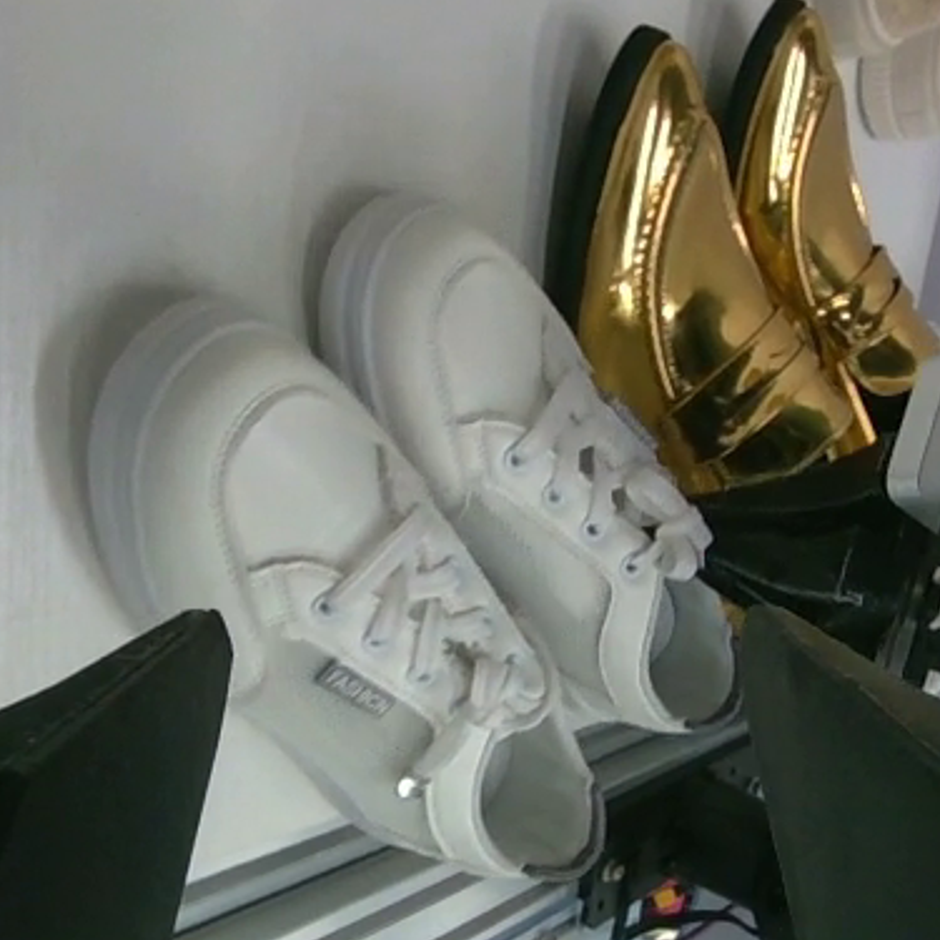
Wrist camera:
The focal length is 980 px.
Question: If the robot clears objects from left to right in the image, which does it pick first, the chunky white sneaker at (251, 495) or the sole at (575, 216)?
A: the chunky white sneaker B: the sole
Answer: A

Question: If you stood opposite the camera facing the lens, which side is the chunky white sneaker on, left or right?
A: right B: left
Answer: A

Question: Sweeping your gaze up the frame from its lower edge, which would you notice first, the sole or the chunky white sneaker?
A: the sole B: the chunky white sneaker
Answer: B

